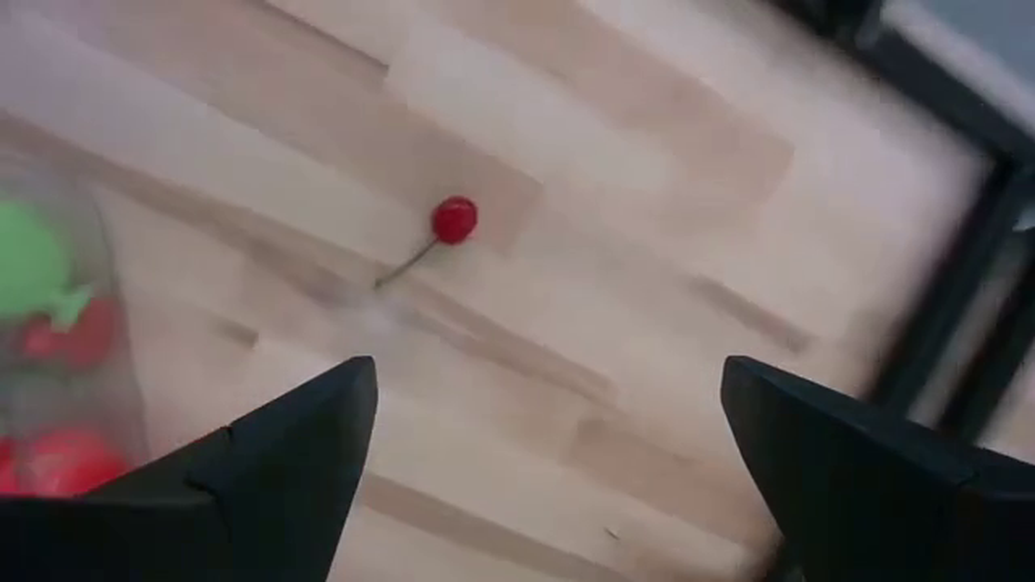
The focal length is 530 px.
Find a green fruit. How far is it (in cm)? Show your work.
Position in the image: (34, 256)
Opposite edges: (35, 212), (35, 311)
Apparent span = 311 - 212 = 99 px
Physical span ~ 4.1 cm
Distance from the camera = focal length * physical span / apparent span = 530 * 4.1 / 99 = 21.9 cm
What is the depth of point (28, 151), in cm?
23.7
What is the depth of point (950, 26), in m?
0.290
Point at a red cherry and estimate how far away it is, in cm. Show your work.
Position in the image: (455, 217)
Opposite edges: (436, 237), (472, 202)
Apparent span = sqrt((472 - 436)**2 + (237 - 202)**2) = 50 px
Physical span ~ 2.5 cm
Distance from the camera = focal length * physical span / apparent span = 530 * 2.5 / 50 = 26.5 cm
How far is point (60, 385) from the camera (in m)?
0.251
